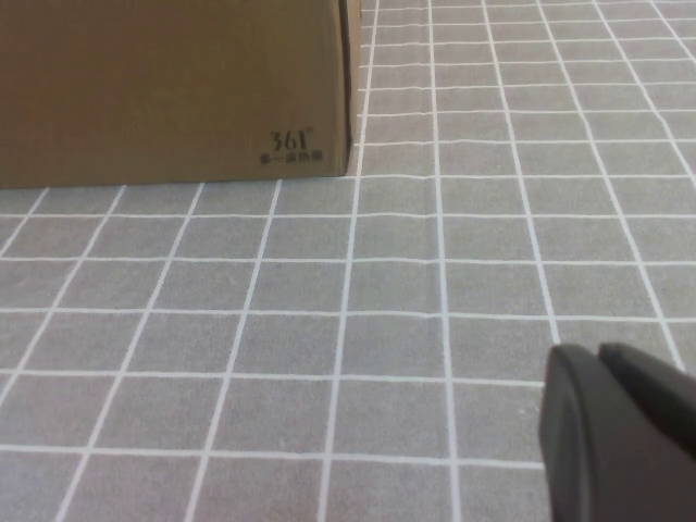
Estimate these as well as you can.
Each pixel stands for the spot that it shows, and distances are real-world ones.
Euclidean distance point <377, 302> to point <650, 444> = 0.24 m
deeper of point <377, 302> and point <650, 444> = point <377, 302>
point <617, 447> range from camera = 0.08 m
